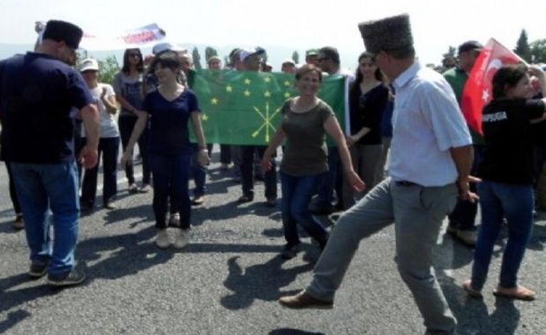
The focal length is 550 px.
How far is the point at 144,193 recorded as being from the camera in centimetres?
772

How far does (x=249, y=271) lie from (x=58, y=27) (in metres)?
2.55

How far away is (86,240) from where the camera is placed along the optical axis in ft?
18.6

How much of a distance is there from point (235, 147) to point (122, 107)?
6.13ft

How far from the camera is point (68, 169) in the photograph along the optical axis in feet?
14.3

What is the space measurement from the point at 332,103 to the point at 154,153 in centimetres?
259

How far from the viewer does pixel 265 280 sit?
4.65m

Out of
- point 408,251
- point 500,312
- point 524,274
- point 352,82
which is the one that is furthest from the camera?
point 352,82

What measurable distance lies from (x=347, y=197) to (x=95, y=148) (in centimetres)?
316

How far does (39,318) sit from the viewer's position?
3.84 metres

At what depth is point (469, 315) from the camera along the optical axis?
13.3 ft

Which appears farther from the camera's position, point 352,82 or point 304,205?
point 352,82

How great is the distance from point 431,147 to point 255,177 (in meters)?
5.72

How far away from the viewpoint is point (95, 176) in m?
6.74

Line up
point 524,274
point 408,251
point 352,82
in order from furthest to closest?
point 352,82
point 524,274
point 408,251

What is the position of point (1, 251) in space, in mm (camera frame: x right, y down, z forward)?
(-2627, 807, 5239)

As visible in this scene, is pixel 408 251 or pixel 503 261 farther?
pixel 503 261

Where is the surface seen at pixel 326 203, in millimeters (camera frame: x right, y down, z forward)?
(647, 443, 6779)

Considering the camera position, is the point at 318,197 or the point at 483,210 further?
the point at 318,197

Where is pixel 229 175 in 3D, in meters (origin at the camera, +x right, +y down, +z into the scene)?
(-0.73, 0.13, 9.28)

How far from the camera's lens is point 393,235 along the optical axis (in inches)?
234

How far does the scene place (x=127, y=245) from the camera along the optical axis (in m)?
5.51

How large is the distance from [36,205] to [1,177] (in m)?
5.15
